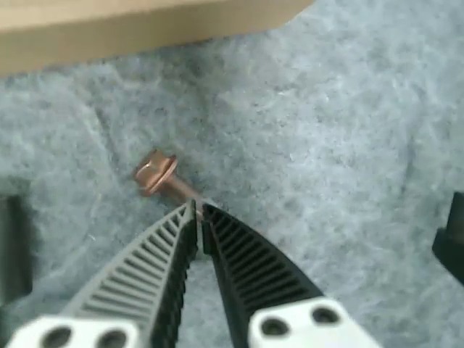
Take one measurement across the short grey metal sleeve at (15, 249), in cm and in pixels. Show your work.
Actual size: about 3.4 cm
Opposite edges: (15, 196), (15, 299)
Apparent size = 299 - 196 = 103 px
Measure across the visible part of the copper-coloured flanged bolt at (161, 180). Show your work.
Actual size: about 2.0 cm
Opposite edges: (146, 156), (174, 199)
Apparent size = sqrt((174 - 146)^2 + (199 - 156)^2) = 51 px
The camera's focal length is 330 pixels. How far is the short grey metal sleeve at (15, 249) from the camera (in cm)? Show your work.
Distance = focal length * actual size / apparent size = 330 * 3.4 / 103 = 10.9 cm
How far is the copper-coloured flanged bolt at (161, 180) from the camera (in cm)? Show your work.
Distance = focal length * actual size / apparent size = 330 * 2.0 / 51 = 12.9 cm
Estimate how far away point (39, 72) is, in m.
0.12
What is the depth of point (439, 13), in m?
0.17
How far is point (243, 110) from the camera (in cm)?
14.0
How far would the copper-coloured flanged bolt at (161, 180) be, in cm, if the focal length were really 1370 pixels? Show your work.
Distance = focal length * actual size / apparent size = 1370 * 2.0 / 51 = 53.7 cm
